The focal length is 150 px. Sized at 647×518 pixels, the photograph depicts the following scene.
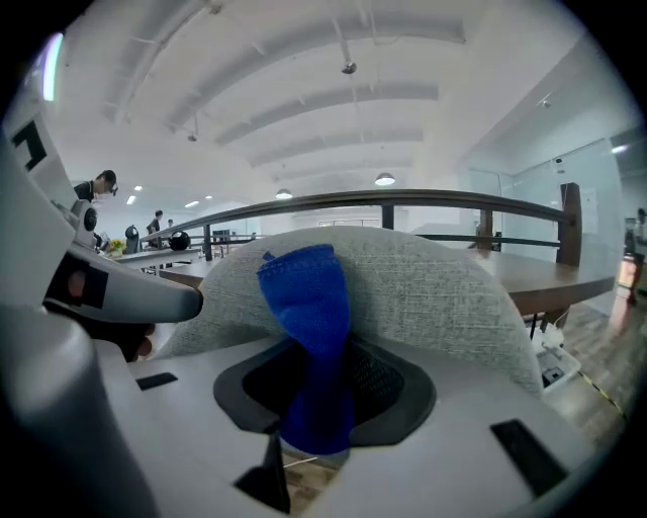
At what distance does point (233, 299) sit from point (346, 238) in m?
0.108

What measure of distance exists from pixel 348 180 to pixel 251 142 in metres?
3.689

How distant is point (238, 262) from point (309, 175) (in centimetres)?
611.2

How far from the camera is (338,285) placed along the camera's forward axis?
0.093 m

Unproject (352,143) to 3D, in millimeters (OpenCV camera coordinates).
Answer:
(797, -3266, 3779)

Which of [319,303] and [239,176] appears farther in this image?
[239,176]

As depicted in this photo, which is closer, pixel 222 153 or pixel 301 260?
pixel 301 260

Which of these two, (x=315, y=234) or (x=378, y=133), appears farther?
(x=378, y=133)

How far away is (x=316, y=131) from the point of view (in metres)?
3.368

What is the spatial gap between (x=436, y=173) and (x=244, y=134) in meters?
5.047

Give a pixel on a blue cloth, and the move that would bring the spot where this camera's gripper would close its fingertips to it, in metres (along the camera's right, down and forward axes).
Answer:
[309, 333], offset (-0.002, -0.008, -0.022)

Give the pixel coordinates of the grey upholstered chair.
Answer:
[434, 283]

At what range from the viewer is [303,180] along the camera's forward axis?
5.700m

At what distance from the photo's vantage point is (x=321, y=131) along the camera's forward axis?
3.384 m

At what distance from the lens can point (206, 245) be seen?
113.5cm

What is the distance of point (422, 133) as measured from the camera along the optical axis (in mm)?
3029

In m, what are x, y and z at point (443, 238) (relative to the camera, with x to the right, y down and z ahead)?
(0.602, -0.095, 0.663)

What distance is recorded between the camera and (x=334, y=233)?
0.115 metres

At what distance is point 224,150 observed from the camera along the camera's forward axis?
3.558 m
